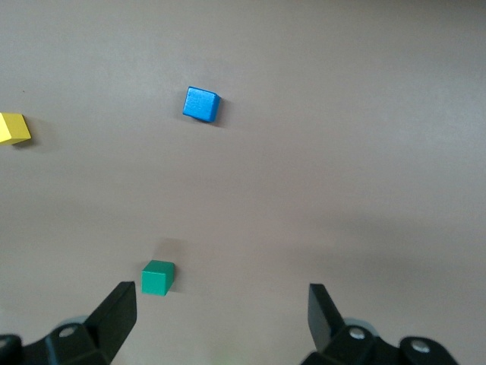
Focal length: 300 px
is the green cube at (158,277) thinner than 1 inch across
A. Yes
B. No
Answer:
B
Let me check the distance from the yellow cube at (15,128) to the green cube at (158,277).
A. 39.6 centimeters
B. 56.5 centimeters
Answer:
A
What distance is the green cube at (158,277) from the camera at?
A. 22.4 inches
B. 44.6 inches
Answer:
A
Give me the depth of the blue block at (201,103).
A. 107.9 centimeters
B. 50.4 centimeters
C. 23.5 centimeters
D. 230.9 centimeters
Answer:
B
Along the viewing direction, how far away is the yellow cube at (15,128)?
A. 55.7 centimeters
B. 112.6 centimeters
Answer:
A
